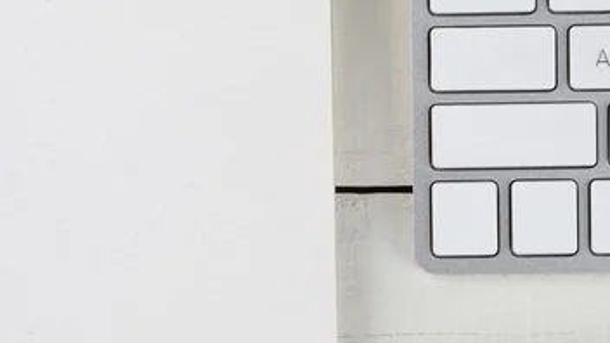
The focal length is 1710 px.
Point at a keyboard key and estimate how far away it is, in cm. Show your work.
Position in the image: (513, 135)
Endpoints: (432, 137), (595, 134)
Size in pixels = √((595 - 432)² + (137 - 134)²) = 163 px
True size ≈ 3.9 cm
Distance = focal length · true size / size in pixels = 1710 · 3.9 / 163 = 40.9 cm
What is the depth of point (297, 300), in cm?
41.4
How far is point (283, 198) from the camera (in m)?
0.413
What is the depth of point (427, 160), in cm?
41.0
